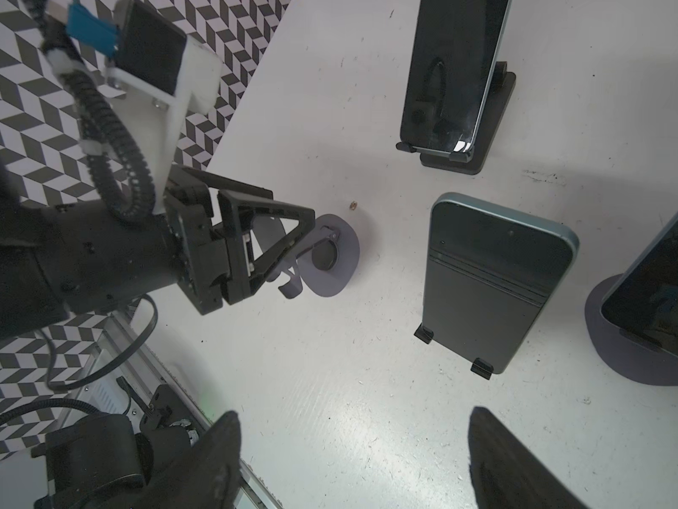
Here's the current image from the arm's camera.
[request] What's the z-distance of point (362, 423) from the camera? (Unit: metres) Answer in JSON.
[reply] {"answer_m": 0.287}
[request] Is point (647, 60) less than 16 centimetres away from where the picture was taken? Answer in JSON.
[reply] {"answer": false}
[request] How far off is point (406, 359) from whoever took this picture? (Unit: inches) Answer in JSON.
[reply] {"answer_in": 11.3}
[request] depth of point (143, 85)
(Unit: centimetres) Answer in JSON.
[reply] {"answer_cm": 15.1}
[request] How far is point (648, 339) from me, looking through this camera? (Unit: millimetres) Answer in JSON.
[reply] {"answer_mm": 169}
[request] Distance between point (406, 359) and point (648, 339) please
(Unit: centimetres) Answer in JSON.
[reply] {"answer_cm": 17.7}
